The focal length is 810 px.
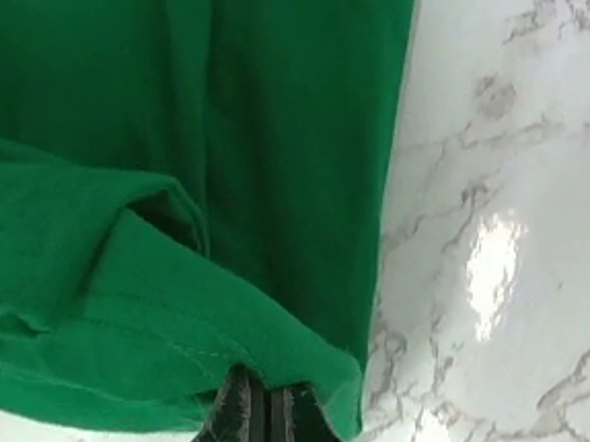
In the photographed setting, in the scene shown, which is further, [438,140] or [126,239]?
[438,140]

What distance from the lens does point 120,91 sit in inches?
9.92

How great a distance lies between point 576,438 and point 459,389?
4.2 cm

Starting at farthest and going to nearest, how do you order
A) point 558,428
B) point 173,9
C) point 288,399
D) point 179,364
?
point 558,428 → point 173,9 → point 179,364 → point 288,399

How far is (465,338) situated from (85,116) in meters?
0.142

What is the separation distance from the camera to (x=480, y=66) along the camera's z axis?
25.2 centimetres

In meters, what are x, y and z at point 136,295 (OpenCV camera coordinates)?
(-0.029, 0.013, 0.145)

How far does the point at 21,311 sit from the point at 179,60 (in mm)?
120

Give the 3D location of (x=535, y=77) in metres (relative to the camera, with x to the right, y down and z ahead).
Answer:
(0.073, -0.044, 0.250)

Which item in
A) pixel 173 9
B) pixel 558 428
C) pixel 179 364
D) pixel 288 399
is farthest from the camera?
pixel 558 428

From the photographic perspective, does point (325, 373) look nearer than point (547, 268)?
Yes

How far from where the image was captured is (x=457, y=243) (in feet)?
0.854

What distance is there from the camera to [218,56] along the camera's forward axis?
25.1 cm

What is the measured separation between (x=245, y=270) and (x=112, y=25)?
87mm

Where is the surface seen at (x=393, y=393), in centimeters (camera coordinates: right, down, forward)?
(3.3, 5.9, 27.0)

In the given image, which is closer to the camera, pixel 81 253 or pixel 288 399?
pixel 288 399

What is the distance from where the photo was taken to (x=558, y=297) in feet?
0.849

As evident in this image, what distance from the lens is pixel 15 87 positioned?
0.842 ft

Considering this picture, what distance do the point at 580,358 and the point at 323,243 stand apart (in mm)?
92

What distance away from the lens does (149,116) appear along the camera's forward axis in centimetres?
25.2

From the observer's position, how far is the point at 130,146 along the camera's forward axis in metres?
0.254

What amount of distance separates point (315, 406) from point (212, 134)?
14.9 centimetres

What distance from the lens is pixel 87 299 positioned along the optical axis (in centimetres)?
14.9
